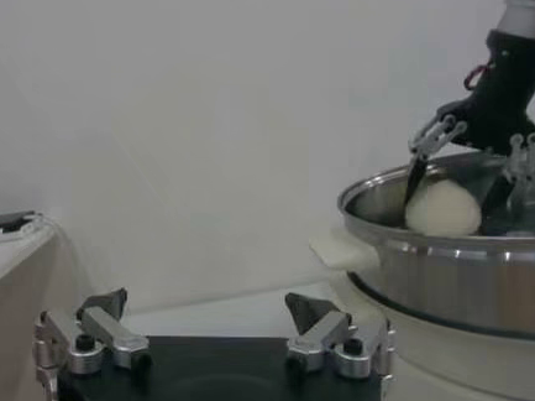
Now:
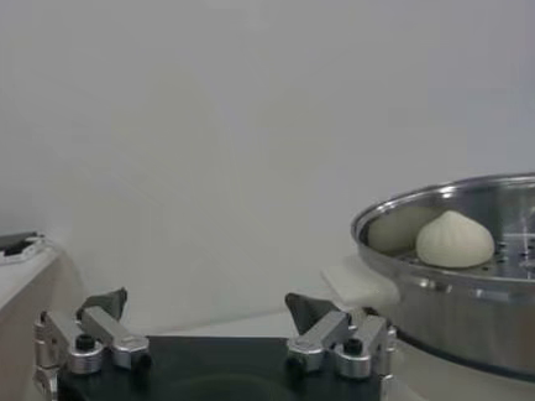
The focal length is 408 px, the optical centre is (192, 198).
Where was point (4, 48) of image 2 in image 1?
[1, 28]
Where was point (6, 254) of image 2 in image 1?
[5, 231]
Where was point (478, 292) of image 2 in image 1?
[457, 253]
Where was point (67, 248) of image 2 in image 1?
[64, 225]
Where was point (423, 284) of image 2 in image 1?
[405, 248]
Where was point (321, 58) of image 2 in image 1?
[316, 37]
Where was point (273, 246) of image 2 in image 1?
[268, 225]
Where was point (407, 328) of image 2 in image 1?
[387, 292]
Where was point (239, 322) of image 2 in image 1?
[233, 299]
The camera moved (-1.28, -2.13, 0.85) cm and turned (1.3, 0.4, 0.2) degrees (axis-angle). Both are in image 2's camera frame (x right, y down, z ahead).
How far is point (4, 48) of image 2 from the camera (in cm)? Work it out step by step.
In image 1: (1, 28)
Lens distortion: small
Without the rotation = (1, 28) rotated by (-1.3, -0.4, -0.2) degrees = (-1, 39)
Shift in y = 39 - 48 = -9 px, too small to triangulate
Depth by eye ≈ 69.0 cm
